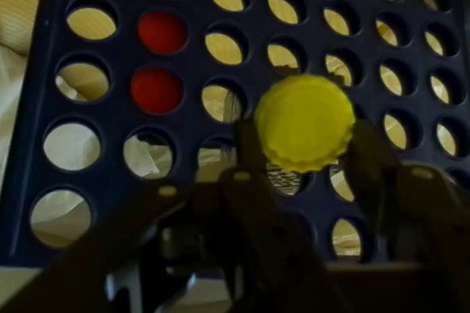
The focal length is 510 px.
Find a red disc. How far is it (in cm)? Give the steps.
Pixel: (157, 88)
Endpoints: (130, 90), (182, 90)
Apparent span = 182 - 130 = 52 px
Real span ≈ 2.5 cm
Distance from the camera = focal length × real span / apparent span = 510 × 2.5 / 52 = 24.5 cm
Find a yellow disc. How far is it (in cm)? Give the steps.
Pixel: (305, 117)
Endpoints: (293, 76), (318, 169)
Apparent span = √((318 - 293)² + (169 - 76)²) = 96 px
Real span ≈ 3.2 cm
Distance from the camera = focal length × real span / apparent span = 510 × 3.2 / 96 = 17.0 cm
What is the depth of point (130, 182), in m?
0.224
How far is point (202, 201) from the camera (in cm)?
12.3
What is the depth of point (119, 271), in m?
0.093
